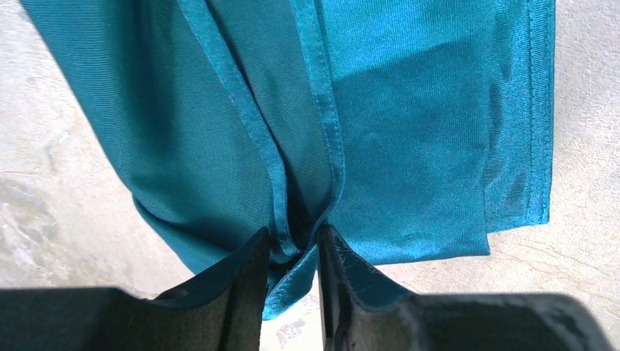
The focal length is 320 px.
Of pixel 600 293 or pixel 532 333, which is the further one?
pixel 600 293

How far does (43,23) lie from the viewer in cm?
10.8

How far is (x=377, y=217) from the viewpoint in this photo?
0.147 metres

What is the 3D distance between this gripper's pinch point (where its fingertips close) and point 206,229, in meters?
0.045

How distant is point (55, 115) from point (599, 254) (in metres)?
0.266

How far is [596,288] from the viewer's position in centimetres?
16.3

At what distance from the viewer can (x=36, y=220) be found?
187 mm

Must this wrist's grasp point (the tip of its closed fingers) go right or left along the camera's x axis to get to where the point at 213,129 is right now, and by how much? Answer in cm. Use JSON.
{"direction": "left", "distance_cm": 3.4}

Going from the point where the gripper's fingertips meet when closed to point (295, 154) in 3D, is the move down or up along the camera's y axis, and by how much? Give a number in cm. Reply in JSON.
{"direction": "up", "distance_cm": 3.5}

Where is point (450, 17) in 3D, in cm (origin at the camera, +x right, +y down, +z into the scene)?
(4.5, -5.3, 10.2)

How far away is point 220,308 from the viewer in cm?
6.2

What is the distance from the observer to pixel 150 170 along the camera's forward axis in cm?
13.5

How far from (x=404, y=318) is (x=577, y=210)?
152mm

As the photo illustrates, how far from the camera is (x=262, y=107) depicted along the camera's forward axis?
0.125 m

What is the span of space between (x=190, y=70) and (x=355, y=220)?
0.314 ft

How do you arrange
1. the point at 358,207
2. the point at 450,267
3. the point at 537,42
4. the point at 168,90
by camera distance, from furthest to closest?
the point at 450,267 > the point at 358,207 > the point at 168,90 > the point at 537,42

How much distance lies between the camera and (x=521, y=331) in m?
0.031

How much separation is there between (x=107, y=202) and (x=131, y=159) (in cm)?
6.0

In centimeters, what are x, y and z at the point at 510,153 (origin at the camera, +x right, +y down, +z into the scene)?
(7.9, -1.0, 12.6)

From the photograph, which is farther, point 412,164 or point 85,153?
point 85,153

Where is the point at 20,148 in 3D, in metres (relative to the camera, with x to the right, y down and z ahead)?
(-0.149, -0.015, 0.157)

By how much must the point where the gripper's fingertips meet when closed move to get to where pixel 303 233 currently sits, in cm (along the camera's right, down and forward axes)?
(0.3, 0.1, 0.0)

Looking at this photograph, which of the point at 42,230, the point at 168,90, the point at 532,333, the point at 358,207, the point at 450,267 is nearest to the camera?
the point at 532,333

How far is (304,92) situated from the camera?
12.1cm

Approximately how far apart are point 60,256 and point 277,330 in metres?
0.152

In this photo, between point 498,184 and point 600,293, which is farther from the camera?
point 600,293

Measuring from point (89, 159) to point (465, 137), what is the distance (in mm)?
175
